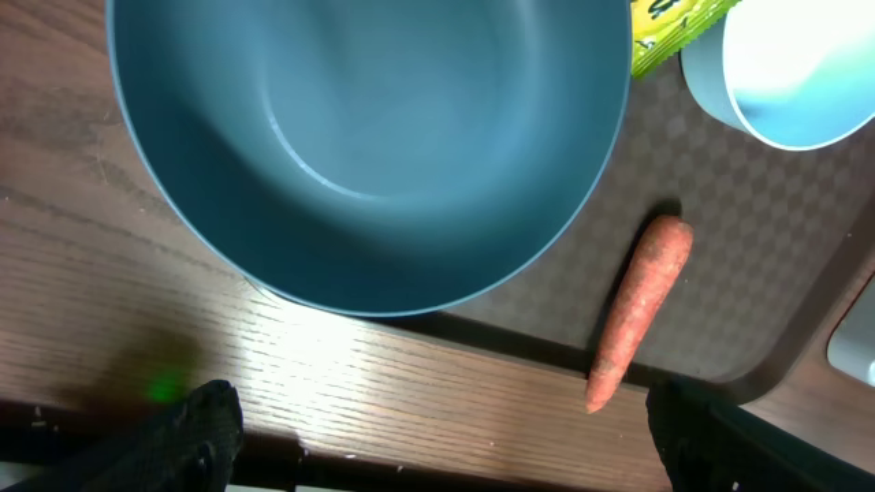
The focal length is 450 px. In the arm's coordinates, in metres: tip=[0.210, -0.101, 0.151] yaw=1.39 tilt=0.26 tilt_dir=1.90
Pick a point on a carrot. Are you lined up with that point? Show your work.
Carrot: pixel (661, 254)
Where the gripper would land: (375, 220)
Gap right in the image ≈ 0.165 m
Gap up in the image ≈ -0.025 m
Image right, in the arm's axes = (cos(yaw), sin(yaw)) = (cos(1.39), sin(1.39)) = (0.180, 0.984)
Image up, in the arm's axes = (-sin(yaw), cos(yaw)) = (-0.984, 0.180)
Move = gap right · image right + gap up · image up = 0.165 · (0.180, 0.984) + (-0.025) · (-0.984, 0.180) = (0.054, 0.158) m
New position = tip + move = (0.210, -0.101) + (0.054, 0.158) = (0.264, 0.057) m
Distance to move = √(0.054² + 0.158²) = 0.167 m
Lined up (within 0.02 m)? 0.167 ≥ 0.02, so no
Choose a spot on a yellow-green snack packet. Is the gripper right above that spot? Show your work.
Yellow-green snack packet: pixel (670, 21)
Where the gripper would land: (375, 220)
Gap right in the image ≈ 0.135 m
Gap up in the image ≈ 0.097 m
Image right, in the arm's axes = (cos(yaw), sin(yaw)) = (cos(1.39), sin(1.39)) = (0.180, 0.984)
Image up, in the arm's axes = (-sin(yaw), cos(yaw)) = (-0.984, 0.180)
Move = gap right · image right + gap up · image up = 0.135 · (0.180, 0.984) + 0.097 · (-0.984, 0.180) = (-0.071, 0.150) m
New position = tip + move = (0.210, -0.101) + (-0.071, 0.150) = (0.139, 0.049) m
Distance to move = √((-0.071)² + 0.150²) = 0.166 m
Lined up (within 0.02 m)? 0.166 ≥ 0.02, so no
